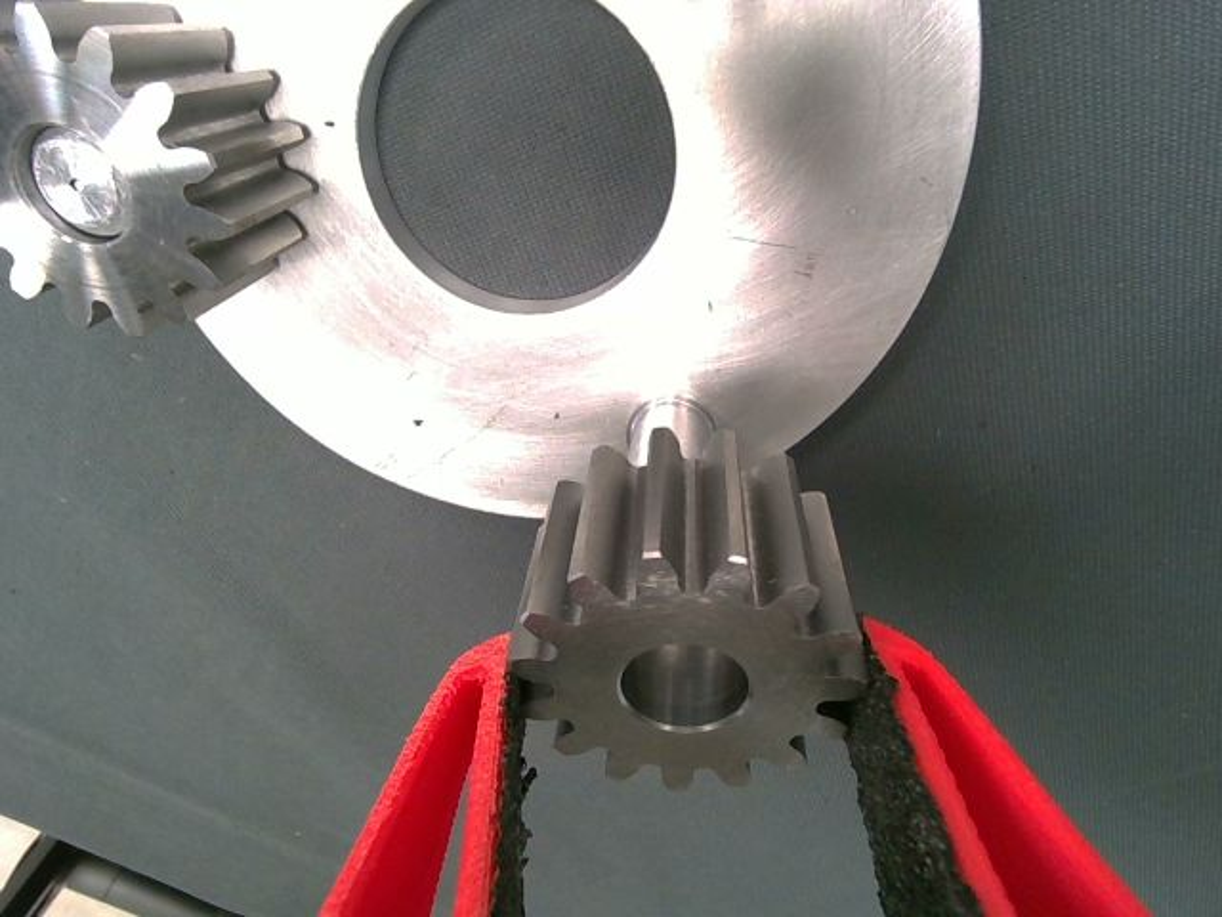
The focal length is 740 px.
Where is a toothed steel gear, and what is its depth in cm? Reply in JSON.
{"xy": [682, 640], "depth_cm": 8.1}
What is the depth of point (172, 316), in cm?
10.8
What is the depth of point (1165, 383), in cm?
13.1
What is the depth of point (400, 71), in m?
0.119
